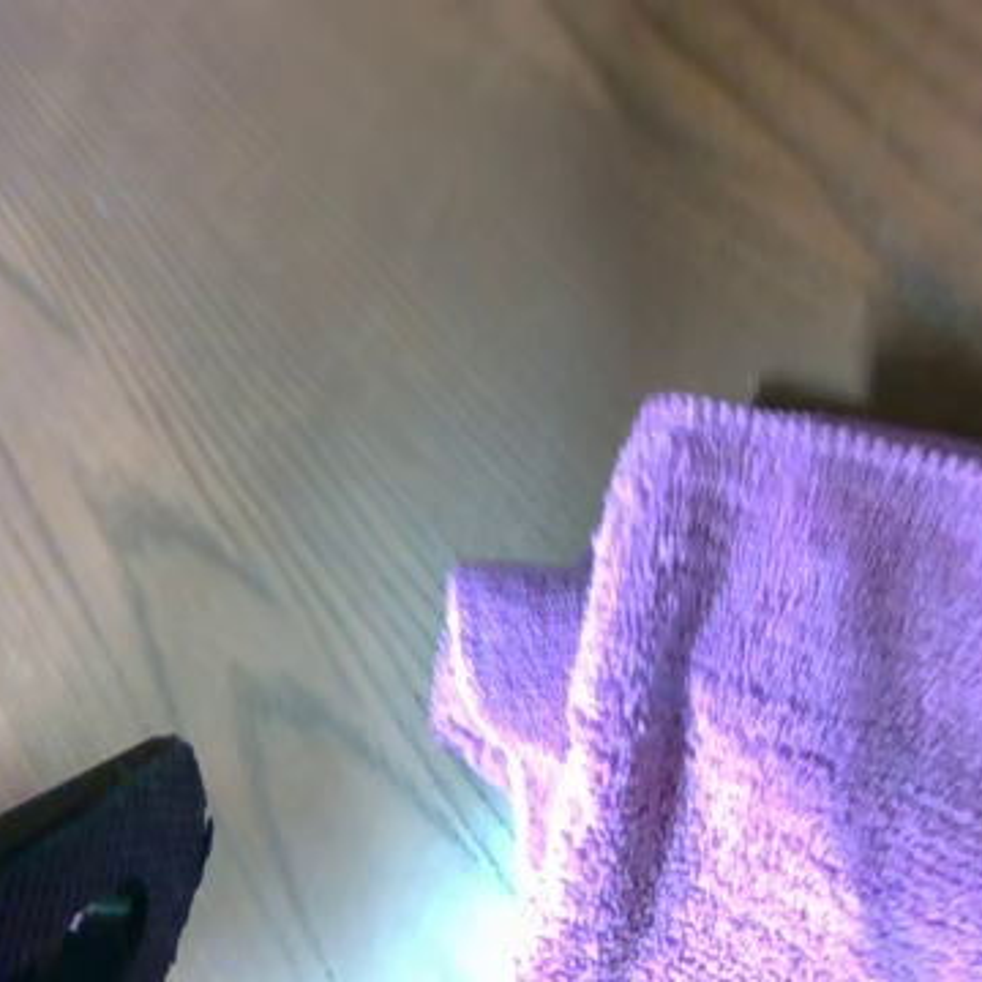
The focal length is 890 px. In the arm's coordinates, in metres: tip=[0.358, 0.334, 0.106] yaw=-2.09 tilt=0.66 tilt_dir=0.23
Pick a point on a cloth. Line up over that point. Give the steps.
Cloth: at (773, 707)
Where the gripper would land: (792, 706)
Gap right in the picture ≈ -0.003 m
Gap up in the picture ≈ -0.001 m
Picture right, in the arm's axes = (cos(yaw), sin(yaw)) = (cos(-2.09), sin(-2.09)) = (-0.496, -0.868)
Picture up, in the arm's axes = (-sin(yaw), cos(yaw)) = (0.868, -0.496)
Move = gap right × picture right + gap up × picture up = -0.003 × (-0.496, -0.868) + (-0.001) × (0.868, -0.496) = (0.001, 0.003) m
Goal = tip + move = (0.358, 0.334) + (0.001, 0.003) = (0.359, 0.337) m
Length of the move = √(0.001² + 0.003²) = 0.003 m
Already lined up (within 0.02 m)? 0.003 < 0.02, so yes
